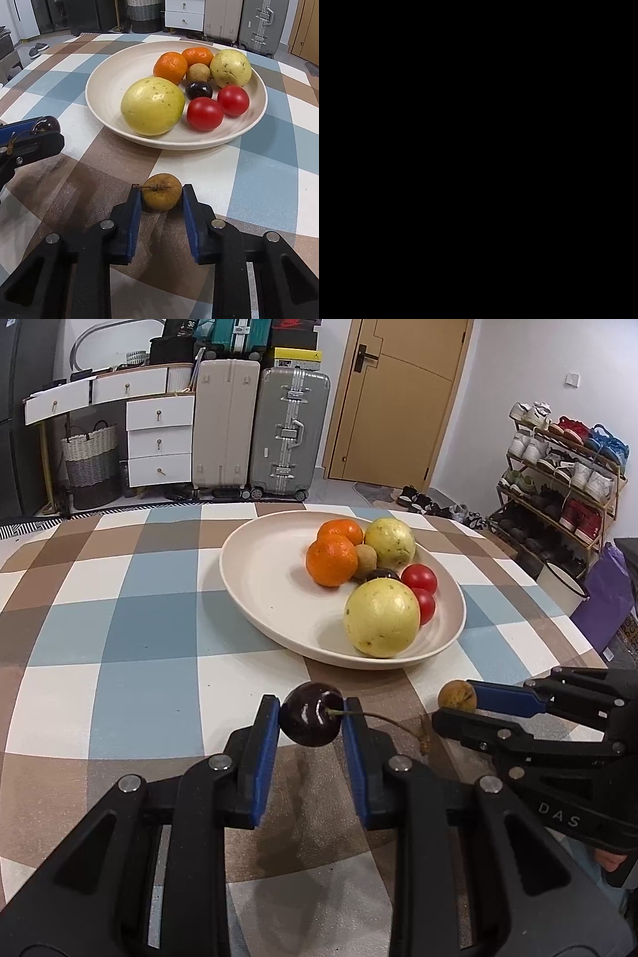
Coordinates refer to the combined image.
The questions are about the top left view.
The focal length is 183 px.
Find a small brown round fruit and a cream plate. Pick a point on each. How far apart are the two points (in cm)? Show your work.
Small brown round fruit: at (161, 198), depth ≈ 11.9 cm
Cream plate: at (108, 80), depth ≈ 22.9 cm
Difference in the image plane ≈ 14.4 cm
Depth difference = 22.9 − 11.9 = 11.0 cm
Distance = √(difference in the image plane² + depth difference²) = √(14.4² + 11.0²) = 18.1 cm
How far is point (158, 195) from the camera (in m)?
0.12
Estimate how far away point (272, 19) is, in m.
1.07
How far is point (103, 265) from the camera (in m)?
0.05
